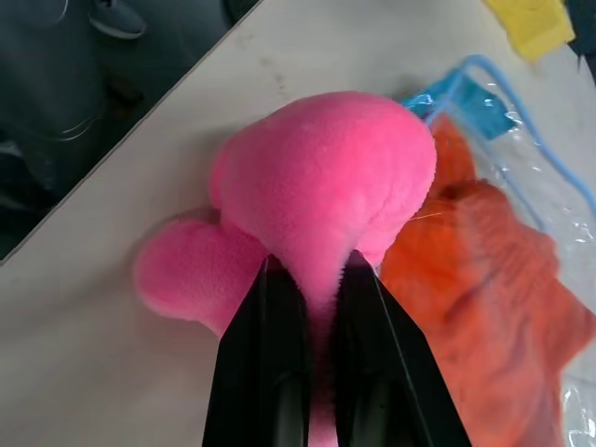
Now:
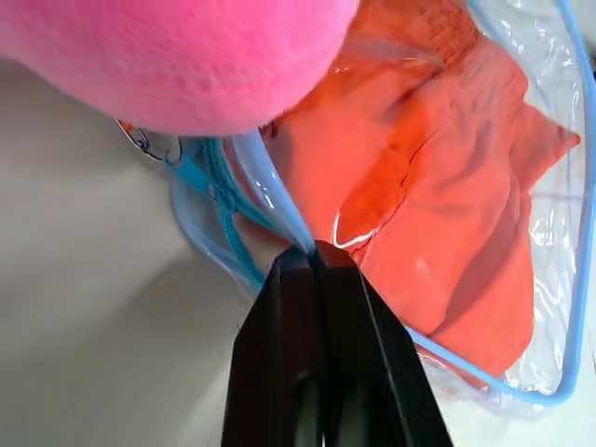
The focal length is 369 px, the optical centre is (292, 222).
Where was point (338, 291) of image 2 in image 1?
on the gripper
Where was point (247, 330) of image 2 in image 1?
on the gripper
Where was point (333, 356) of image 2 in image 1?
on the gripper
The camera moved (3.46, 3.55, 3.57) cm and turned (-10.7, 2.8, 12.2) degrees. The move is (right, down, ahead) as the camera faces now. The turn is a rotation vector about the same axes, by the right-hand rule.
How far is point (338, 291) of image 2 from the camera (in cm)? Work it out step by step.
Match in image 1: it moves with the camera, so can't triangulate
Estimated depth ≈ 6.9 cm
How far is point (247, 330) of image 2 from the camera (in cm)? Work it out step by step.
Match in image 1: it moves with the camera, so can't triangulate
Estimated depth ≈ 6.5 cm
